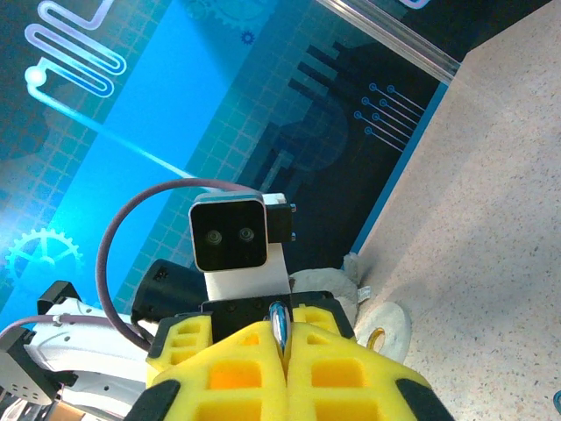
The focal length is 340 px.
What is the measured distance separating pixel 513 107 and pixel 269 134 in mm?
452

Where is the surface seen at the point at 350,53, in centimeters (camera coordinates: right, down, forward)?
(15.5, -36.4, 77.2)

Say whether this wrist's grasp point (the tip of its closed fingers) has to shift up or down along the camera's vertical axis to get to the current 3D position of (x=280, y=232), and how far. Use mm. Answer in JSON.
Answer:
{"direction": "up", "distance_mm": 24}

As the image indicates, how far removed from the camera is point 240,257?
19.6 centimetres

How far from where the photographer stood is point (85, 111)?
27.89 inches

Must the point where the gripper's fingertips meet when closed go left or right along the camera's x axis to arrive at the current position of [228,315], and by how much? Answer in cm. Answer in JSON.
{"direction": "left", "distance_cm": 3.2}

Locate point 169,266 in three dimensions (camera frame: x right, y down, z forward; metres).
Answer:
(-0.094, 0.044, 0.286)

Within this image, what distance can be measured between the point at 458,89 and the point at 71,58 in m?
0.787

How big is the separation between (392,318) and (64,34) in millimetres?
817

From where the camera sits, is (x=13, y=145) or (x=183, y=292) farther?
(x=13, y=145)

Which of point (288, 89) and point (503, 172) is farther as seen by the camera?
point (288, 89)

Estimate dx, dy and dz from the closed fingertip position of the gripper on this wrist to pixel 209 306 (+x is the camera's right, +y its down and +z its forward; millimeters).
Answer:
(-43, 18, 104)

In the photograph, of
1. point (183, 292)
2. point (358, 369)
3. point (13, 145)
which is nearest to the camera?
point (358, 369)

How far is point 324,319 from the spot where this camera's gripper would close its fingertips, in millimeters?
80

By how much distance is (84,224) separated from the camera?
72.0 cm

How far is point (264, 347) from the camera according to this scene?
7.6cm

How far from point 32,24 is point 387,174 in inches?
31.90

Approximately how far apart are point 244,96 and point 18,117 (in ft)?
1.510

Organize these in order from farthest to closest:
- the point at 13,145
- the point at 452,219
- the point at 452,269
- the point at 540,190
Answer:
the point at 13,145 → the point at 452,219 → the point at 452,269 → the point at 540,190

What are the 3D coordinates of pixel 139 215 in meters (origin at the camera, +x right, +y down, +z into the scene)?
(-0.304, 0.003, 0.733)

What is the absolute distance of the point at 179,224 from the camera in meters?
0.744

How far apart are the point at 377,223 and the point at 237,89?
41.6cm

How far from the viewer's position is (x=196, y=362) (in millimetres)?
70

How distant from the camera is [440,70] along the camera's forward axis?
0.774 m

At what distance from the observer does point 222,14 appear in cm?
73.7

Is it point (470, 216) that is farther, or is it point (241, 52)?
point (241, 52)

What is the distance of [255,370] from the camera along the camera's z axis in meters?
0.071
